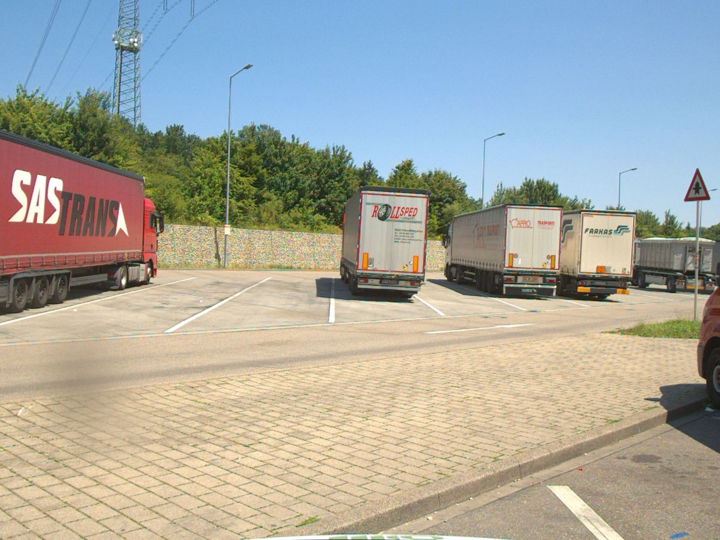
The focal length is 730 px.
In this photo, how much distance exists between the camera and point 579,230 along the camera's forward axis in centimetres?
3304

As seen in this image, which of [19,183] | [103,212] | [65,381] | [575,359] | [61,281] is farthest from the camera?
[103,212]

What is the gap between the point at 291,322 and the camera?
60.6 ft

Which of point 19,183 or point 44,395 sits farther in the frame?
point 19,183

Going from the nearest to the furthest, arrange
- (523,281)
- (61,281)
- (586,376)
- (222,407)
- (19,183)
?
(222,407) < (586,376) < (19,183) < (61,281) < (523,281)

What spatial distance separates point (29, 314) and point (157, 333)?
415 centimetres

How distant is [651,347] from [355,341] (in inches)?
211

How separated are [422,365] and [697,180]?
1063 cm

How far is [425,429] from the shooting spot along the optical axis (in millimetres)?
6266

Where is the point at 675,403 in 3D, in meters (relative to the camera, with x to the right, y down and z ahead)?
(3.40, 1.37, 7.90)

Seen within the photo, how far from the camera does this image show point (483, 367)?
9.97 metres

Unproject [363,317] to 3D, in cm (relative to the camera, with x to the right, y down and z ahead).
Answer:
(9, 128, 2067)

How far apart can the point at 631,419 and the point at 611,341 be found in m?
6.99

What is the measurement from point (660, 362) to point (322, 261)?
146 feet

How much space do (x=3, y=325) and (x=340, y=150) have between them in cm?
4836

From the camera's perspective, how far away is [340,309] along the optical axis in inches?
895

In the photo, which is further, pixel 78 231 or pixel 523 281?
pixel 523 281

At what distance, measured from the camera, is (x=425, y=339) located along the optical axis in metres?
14.4

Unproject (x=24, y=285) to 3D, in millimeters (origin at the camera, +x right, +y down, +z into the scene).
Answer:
(-8147, 364, 17541)

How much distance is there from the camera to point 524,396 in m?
7.97

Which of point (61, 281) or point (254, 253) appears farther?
point (254, 253)

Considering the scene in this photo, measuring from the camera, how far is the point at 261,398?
740 cm

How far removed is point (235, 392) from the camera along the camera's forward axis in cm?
765
